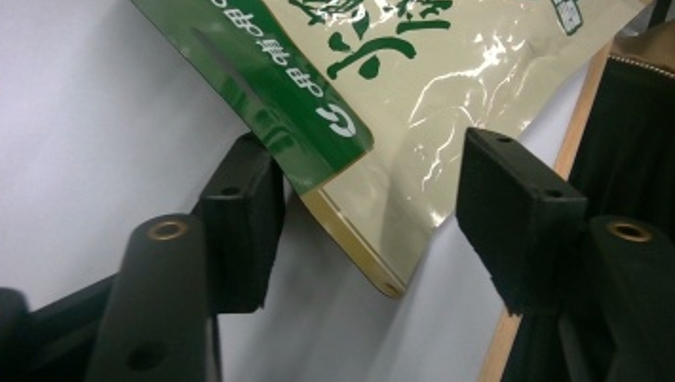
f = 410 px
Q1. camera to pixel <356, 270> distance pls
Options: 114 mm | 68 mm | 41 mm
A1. 114 mm

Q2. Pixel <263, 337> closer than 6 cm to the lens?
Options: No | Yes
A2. No

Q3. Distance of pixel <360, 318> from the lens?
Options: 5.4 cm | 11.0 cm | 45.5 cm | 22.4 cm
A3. 11.0 cm

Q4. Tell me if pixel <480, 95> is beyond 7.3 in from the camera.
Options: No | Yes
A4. No

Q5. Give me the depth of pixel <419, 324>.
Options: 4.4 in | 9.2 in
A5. 4.4 in

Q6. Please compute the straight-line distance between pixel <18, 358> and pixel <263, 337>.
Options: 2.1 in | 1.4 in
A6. 2.1 in

